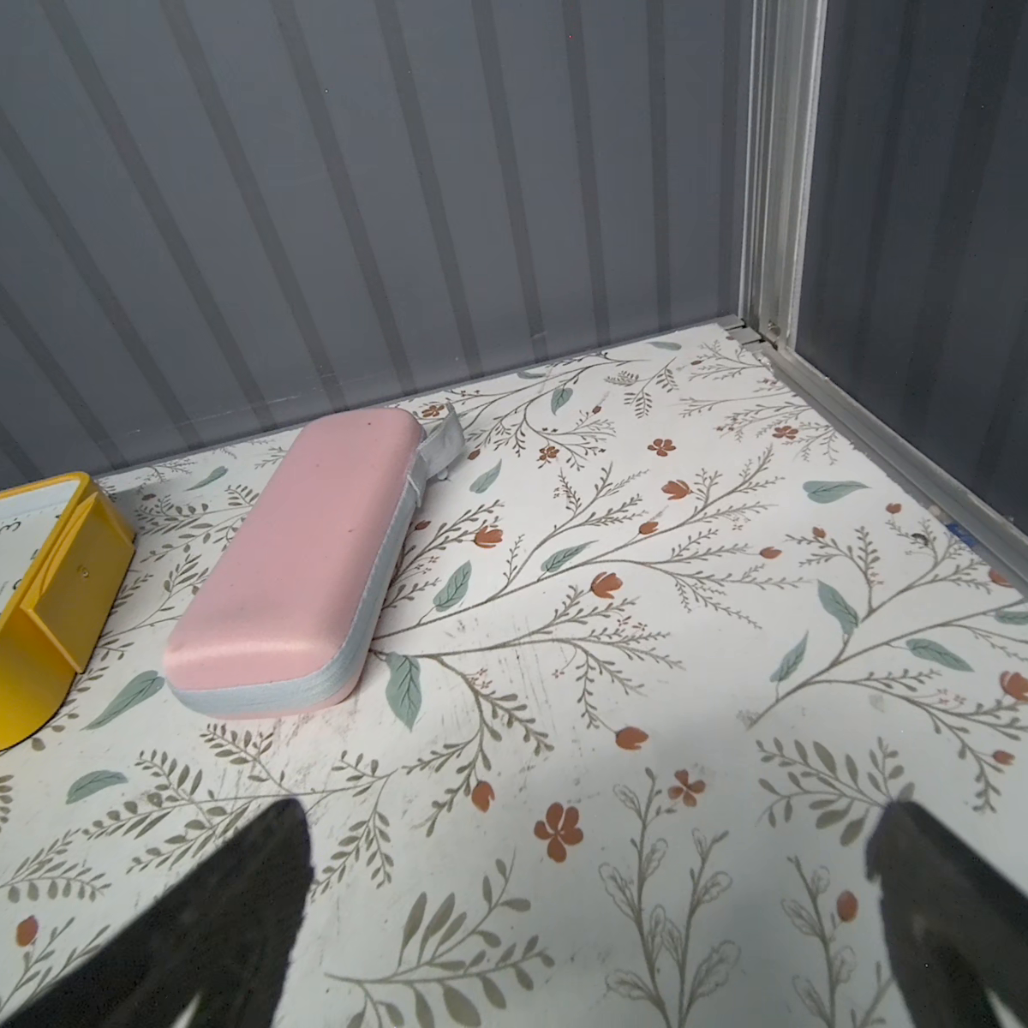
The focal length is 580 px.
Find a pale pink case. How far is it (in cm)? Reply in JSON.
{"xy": [273, 633], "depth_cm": 22.4}
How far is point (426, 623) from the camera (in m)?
0.277
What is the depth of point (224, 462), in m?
0.405
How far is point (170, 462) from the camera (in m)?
0.412
